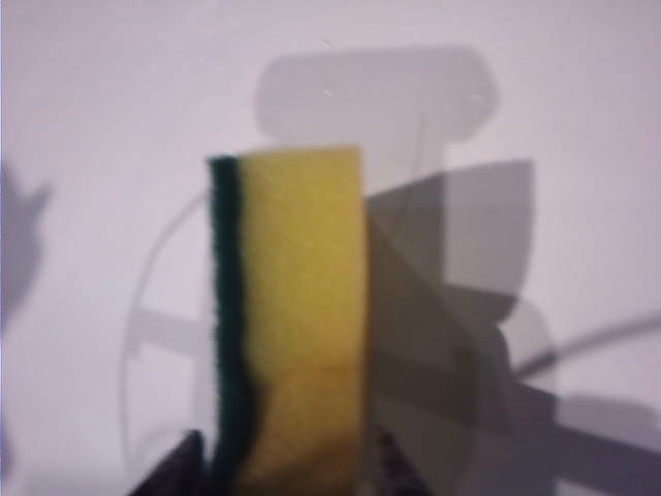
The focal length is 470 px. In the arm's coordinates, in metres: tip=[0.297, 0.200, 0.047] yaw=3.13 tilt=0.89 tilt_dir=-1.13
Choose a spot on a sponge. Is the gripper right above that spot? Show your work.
Sponge: at (294, 311)
Where the gripper would land: (292, 429)
Error right in the image: about 0.006 m
Error up in the image: about 0.023 m
Image right, in the arm's axes = (cos(yaw), sin(yaw)) = (cos(3.13), sin(3.13)) = (-1.000, 0.012)
Image up, in the arm's axes = (-sin(yaw), cos(yaw)) = (-0.012, -1.000)
Move = error right * image right + error up * image up = 0.006 * (-1.000, 0.012) + 0.023 * (-0.012, -1.000) = (-0.006, -0.023) m
New position = tip + move = (0.297, 0.200) + (-0.006, -0.023) = (0.291, 0.177) m
Distance to move = sqrt((-0.006)^2 + (-0.023)^2) = 0.024 m
Lined up (within 0.02 m)? 0.024 >= 0.02, so no
